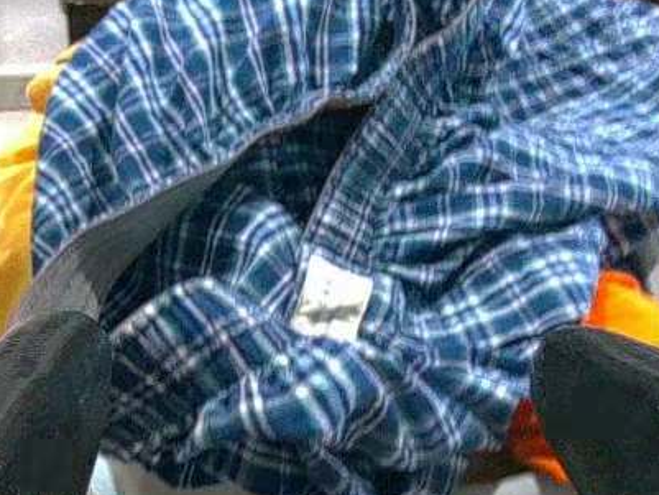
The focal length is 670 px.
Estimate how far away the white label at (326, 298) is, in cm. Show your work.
Actual size ≈ 2.5 cm
Opposite edges: (301, 291), (366, 310)
Size in the image = sqrt((366 - 301)^2 + (310 - 291)^2) = 68 px
Depth = focal length * actual size / size in the image = 670 * 2.5 / 68 = 24.6 cm
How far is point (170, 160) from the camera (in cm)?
27.8
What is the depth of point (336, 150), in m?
0.292
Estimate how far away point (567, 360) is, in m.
0.097
